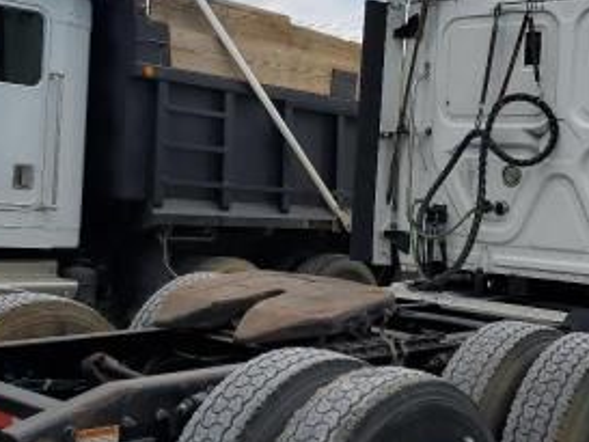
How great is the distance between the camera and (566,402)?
3.44 m

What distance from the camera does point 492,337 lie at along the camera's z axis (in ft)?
12.5

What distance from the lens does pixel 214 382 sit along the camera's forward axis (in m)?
3.28

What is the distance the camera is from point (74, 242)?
734 cm

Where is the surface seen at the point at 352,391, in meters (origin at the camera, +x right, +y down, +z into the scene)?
(0.15, 0.44, 2.77)

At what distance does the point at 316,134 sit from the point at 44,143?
226 centimetres

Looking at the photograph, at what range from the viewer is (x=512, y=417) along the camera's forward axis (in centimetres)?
350

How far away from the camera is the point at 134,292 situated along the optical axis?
763 cm

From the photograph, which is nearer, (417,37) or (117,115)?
(417,37)

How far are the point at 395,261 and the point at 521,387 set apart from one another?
6.99 feet

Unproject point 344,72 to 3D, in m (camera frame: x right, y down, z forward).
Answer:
(0.41, -1.22, 8.75)

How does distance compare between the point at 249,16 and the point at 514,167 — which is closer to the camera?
the point at 514,167

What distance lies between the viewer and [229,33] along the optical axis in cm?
787

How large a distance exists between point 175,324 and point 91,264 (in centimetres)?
368

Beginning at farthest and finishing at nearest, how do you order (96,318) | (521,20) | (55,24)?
(55,24) > (521,20) > (96,318)

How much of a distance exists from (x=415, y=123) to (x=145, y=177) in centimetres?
244

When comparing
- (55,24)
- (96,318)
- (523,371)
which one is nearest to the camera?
(523,371)

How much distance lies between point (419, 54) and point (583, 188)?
1.16 meters

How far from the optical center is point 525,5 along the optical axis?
5.13 meters

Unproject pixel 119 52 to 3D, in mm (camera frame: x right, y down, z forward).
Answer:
(-1172, -1133, 7271)

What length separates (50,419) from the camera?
9.23 ft

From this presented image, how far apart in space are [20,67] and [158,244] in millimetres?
1524

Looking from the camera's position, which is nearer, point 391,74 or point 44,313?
point 44,313
